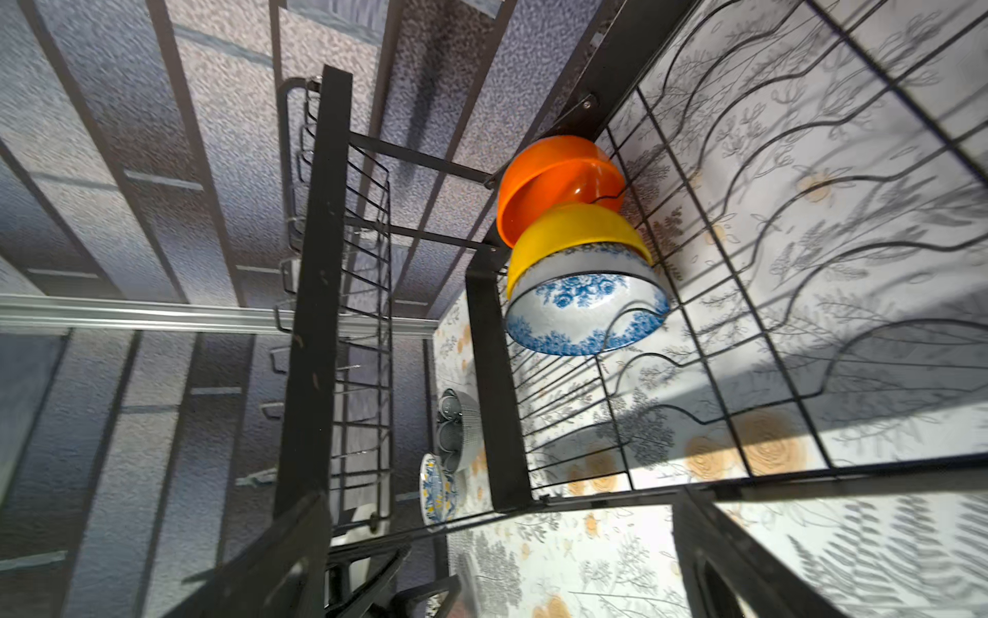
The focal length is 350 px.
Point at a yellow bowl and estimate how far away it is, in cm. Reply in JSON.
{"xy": [574, 224], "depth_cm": 23.2}
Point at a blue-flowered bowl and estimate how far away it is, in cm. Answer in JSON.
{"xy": [578, 294], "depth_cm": 30.5}
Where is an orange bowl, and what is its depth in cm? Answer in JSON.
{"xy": [553, 185], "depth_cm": 32.3}
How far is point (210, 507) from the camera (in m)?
0.57
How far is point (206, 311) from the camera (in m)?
0.66
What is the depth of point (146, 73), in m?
0.33
